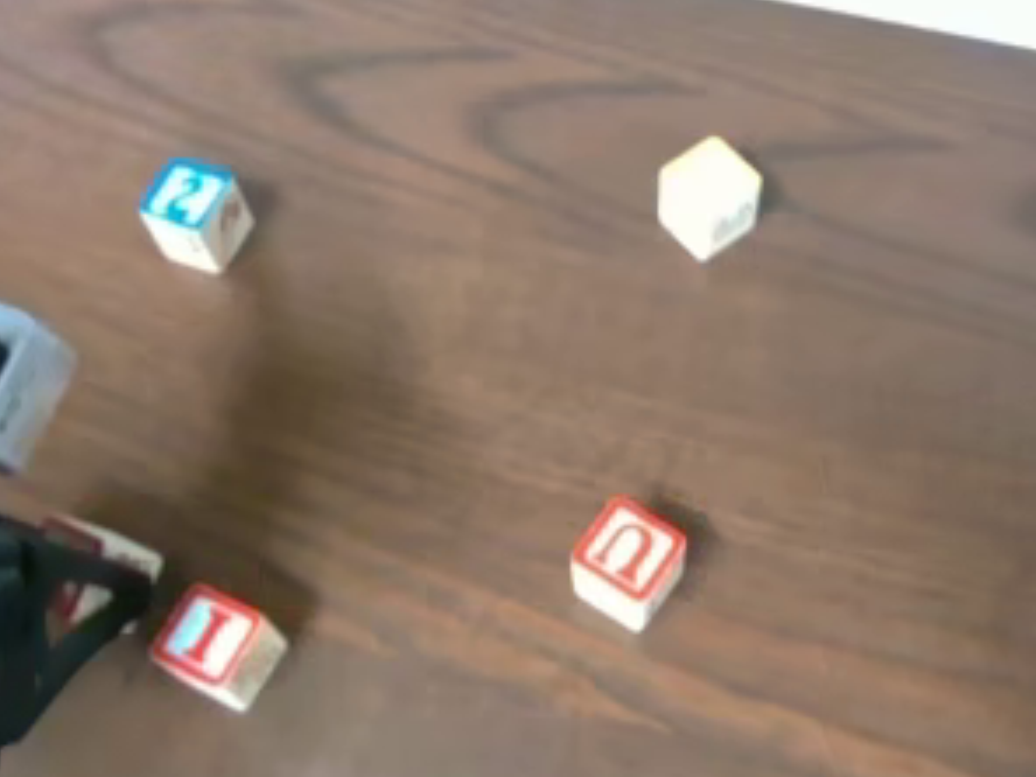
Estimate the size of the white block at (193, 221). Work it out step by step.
Actual span: about 4.2 cm
Edge pixels: (174, 261), (220, 170)
Apparent span = sqrt((220 - 174)^2 + (261 - 170)^2) = 102 px
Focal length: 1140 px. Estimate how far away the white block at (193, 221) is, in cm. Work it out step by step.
Distance = focal length * actual span / apparent span = 1140 * 4.2 / 102 = 46.9 cm
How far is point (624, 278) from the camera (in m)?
0.473
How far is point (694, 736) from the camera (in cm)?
39.9
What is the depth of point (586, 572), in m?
0.393
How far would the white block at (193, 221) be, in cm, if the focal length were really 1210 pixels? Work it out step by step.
Distance = focal length * actual span / apparent span = 1210 * 4.2 / 102 = 49.8 cm
